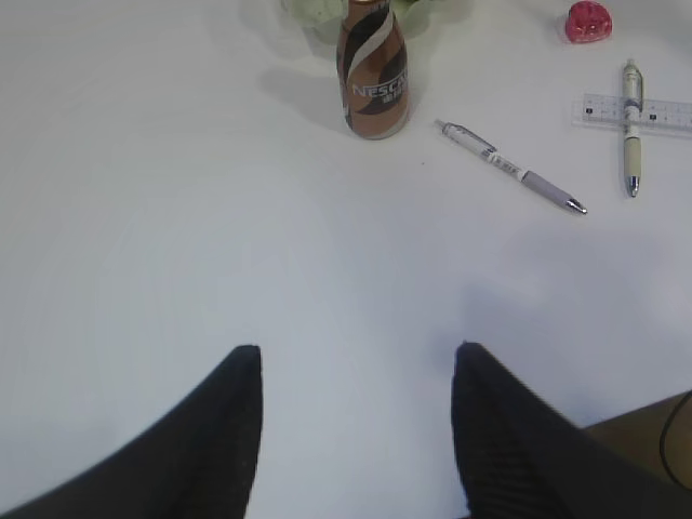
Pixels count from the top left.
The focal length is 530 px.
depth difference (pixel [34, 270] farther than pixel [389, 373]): 7.5 centimetres
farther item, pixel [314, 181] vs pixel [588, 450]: Pixel [314, 181]
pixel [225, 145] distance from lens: 48.9 centimetres
